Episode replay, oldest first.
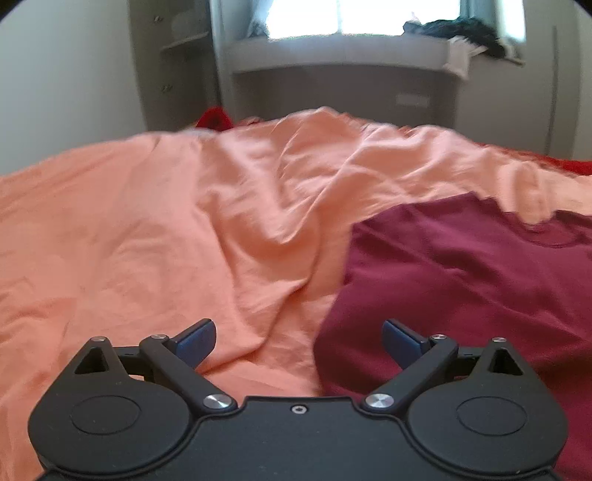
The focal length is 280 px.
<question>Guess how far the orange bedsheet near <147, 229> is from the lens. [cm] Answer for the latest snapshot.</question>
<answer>27.3</answer>
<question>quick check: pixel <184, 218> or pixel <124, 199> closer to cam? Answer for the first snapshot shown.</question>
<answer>pixel <184, 218></answer>
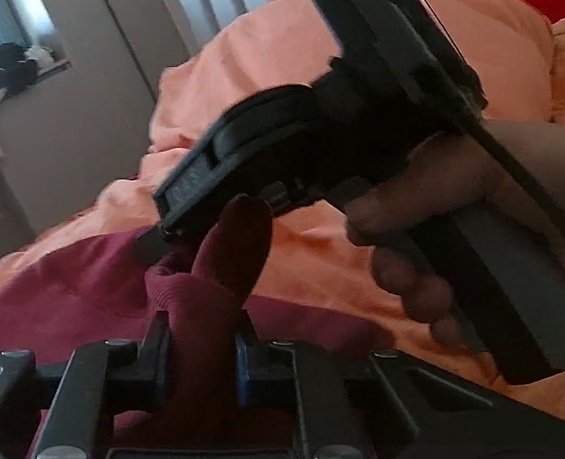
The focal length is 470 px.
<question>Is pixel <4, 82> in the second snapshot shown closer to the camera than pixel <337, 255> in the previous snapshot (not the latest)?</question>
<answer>no</answer>
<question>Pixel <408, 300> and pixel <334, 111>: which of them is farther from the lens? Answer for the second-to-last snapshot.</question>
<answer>pixel <334, 111></answer>
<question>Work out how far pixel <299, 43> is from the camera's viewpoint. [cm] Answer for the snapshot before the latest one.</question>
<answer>127.2</answer>
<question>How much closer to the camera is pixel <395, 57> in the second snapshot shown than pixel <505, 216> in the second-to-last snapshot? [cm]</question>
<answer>13.8</answer>
